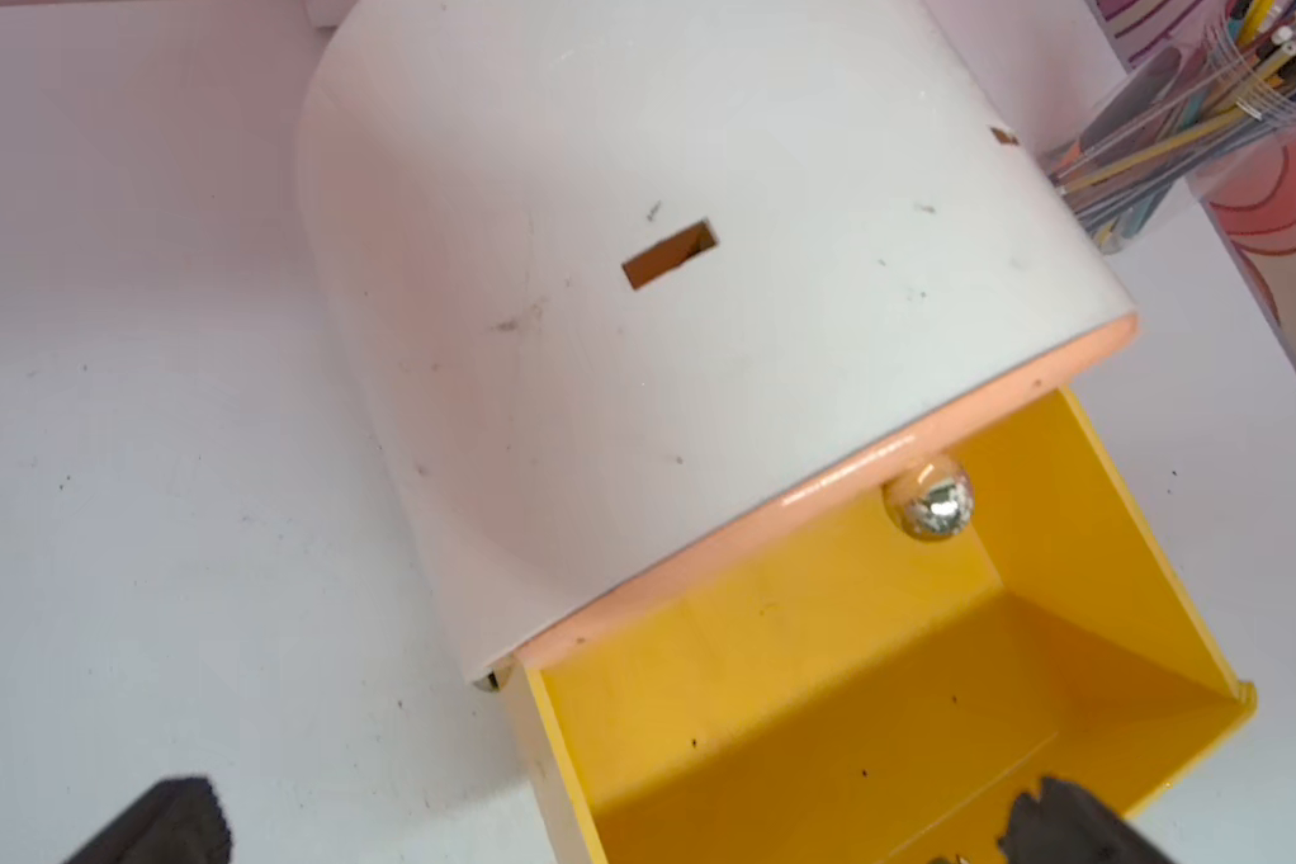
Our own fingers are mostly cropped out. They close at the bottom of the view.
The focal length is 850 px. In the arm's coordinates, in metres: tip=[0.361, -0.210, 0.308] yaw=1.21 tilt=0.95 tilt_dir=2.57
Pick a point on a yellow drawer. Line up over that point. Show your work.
Yellow drawer: at (803, 735)
Going straight down, the gripper lands at: (414, 805)
Error right in the image: about 0.132 m
Error up in the image: about 0.021 m
Image right, in the arm's axes = (cos(yaw), sin(yaw)) = (cos(1.21), sin(1.21)) = (0.353, 0.936)
Image up, in the arm's axes = (-sin(yaw), cos(yaw)) = (-0.936, 0.353)
Move = error right * image right + error up * image up = 0.132 * (0.353, 0.936) + 0.021 * (-0.936, 0.353) = (0.027, 0.131) m
New position = tip + move = (0.361, -0.210) + (0.027, 0.131) = (0.388, -0.079) m
Distance to move = sqrt(0.027^2 + 0.131^2) = 0.134 m
Already lined up (within 0.02 m)? 0.134 >= 0.02, so no
